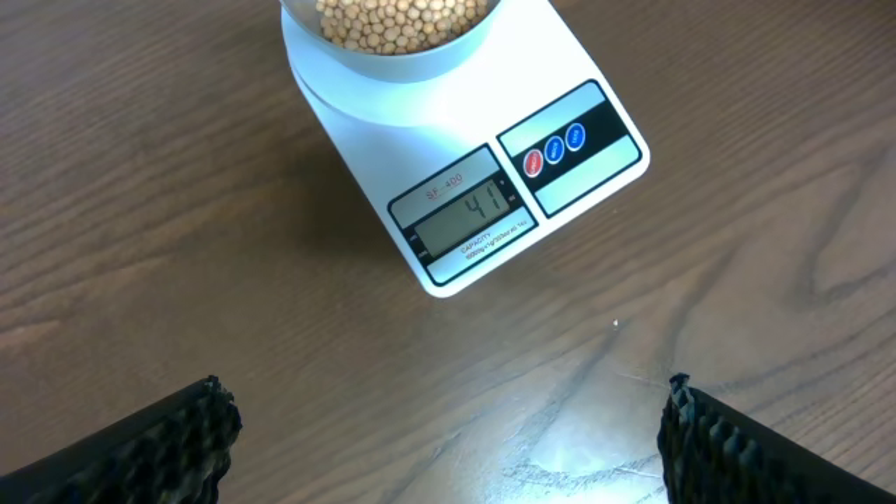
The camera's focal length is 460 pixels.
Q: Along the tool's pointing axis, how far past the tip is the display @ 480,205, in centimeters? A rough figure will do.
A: 17 cm
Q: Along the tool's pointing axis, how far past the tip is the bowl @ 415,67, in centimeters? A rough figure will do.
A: 16 cm
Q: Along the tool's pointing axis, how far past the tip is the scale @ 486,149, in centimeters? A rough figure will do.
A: 19 cm
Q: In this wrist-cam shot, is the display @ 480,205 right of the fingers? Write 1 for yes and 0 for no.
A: 1
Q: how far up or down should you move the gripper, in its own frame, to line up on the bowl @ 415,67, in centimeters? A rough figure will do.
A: up 6 cm
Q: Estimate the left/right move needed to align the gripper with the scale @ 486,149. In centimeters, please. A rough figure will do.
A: right 2 cm
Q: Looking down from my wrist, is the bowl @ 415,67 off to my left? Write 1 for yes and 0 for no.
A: 1
